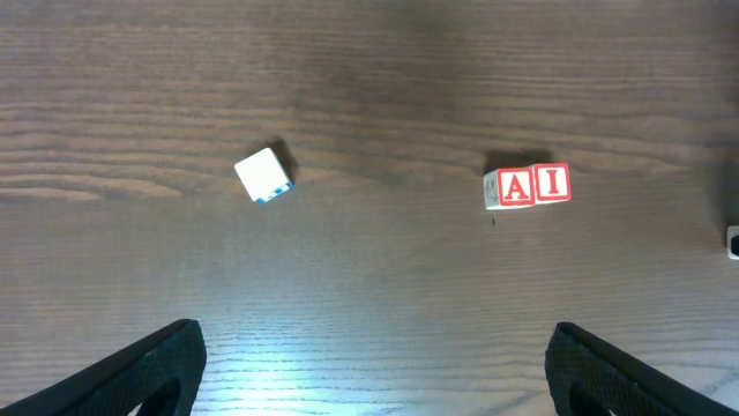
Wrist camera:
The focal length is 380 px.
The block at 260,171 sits 208 millimetres from the gripper's fingertips.
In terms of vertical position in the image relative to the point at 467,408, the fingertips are further up.
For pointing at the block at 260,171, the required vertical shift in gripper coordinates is down.
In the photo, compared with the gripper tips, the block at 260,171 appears higher.
